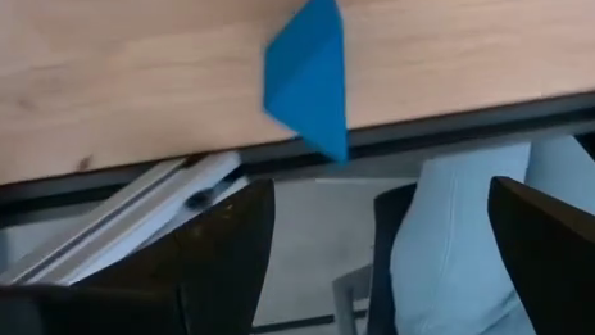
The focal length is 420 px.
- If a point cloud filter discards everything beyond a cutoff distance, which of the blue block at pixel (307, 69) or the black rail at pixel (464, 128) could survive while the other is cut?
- the blue block
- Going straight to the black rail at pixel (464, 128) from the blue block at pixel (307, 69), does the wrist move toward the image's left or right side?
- right
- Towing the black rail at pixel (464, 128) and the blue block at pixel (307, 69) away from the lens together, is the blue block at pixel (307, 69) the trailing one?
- yes
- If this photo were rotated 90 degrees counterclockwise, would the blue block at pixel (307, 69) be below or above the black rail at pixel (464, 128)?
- below
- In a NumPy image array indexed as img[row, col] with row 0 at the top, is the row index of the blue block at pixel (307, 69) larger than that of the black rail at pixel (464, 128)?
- no
